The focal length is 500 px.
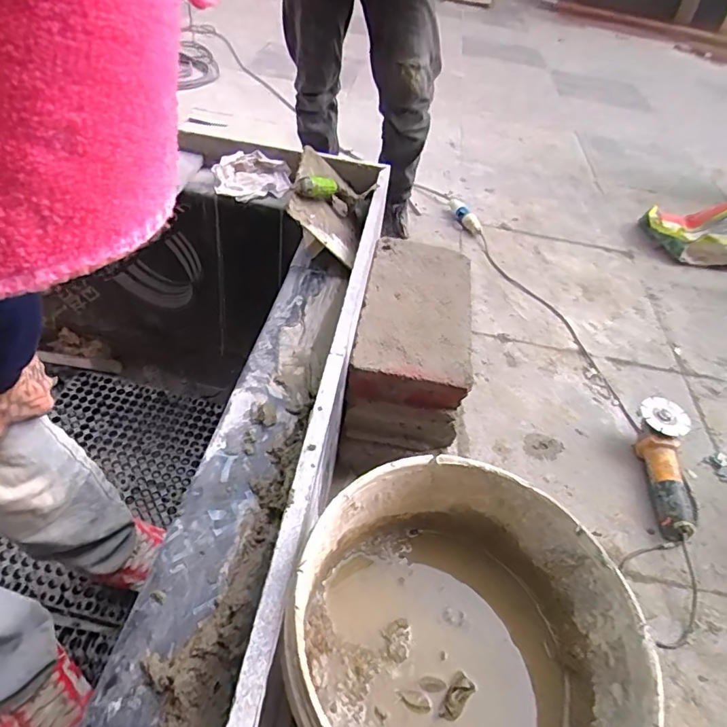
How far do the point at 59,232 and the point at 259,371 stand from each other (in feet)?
1.942

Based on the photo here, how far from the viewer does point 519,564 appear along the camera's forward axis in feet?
1.824

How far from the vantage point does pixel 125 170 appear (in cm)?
10.1

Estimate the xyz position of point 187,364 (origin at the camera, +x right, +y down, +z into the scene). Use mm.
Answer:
(-440, 3, 1249)

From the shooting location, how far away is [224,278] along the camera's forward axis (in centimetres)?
122.1

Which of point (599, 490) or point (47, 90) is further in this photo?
point (599, 490)

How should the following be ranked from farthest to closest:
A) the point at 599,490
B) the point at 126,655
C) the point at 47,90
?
the point at 599,490 → the point at 126,655 → the point at 47,90

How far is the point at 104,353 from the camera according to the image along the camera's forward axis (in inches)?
50.42

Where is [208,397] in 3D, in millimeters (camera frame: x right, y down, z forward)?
(-378, 84, 1213)

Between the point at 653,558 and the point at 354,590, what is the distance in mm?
713

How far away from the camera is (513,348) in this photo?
1.330 metres

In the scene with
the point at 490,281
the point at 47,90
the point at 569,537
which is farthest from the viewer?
the point at 490,281

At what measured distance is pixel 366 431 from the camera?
0.896 m

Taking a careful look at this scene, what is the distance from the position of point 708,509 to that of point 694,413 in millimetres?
314

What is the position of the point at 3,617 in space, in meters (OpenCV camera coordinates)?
(-0.439, 0.310, 0.606)

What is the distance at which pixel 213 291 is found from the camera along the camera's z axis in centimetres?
122.8

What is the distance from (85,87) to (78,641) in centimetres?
100.4

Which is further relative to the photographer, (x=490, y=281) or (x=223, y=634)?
(x=490, y=281)

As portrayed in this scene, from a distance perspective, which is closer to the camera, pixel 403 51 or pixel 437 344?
pixel 437 344

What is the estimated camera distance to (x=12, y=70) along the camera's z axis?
84 mm

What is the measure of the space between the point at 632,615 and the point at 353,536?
0.272 meters

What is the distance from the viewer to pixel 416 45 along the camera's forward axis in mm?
1087

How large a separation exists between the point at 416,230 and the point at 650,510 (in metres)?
1.134
